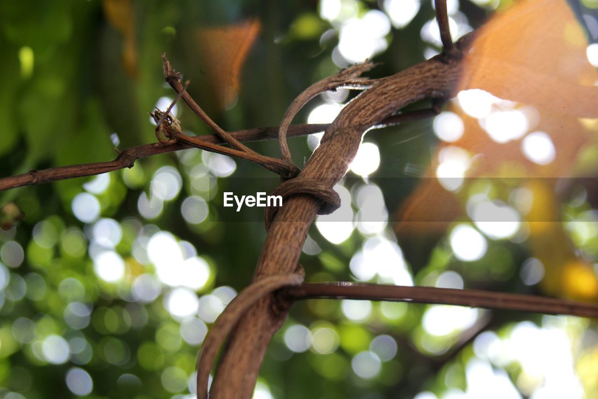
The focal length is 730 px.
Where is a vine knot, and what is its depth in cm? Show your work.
Location: (304, 189)
Opposite edges: (265, 208), (335, 191)
Size in the image = √((335 − 265)² + (208 − 191)²) = 72 px
Actual size ≈ 2.2 cm
Depth = focal length × actual size ÷ size in the image = 730 × 2.2 ÷ 72 = 22.3 cm
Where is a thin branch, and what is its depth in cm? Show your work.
Location: (318, 89)
Opposite edges: (278, 134), (367, 60)
Size in the image = √((367 − 278)² + (134 − 60)²) = 116 px
Actual size ≈ 4.3 cm
Depth = focal length × actual size ÷ size in the image = 730 × 4.3 ÷ 116 = 27.1 cm
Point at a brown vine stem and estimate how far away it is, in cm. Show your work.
Location: (307, 206)
Opposite edges: (211, 392), (463, 38)
Size in the image = √((463 − 211)² + (392 − 38)²) = 435 px
Actual size ≈ 13.5 cm
Depth = focal length × actual size ÷ size in the image = 730 × 13.5 ÷ 435 = 22.7 cm
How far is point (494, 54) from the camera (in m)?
0.303
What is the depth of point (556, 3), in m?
0.332
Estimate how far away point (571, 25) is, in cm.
35.1
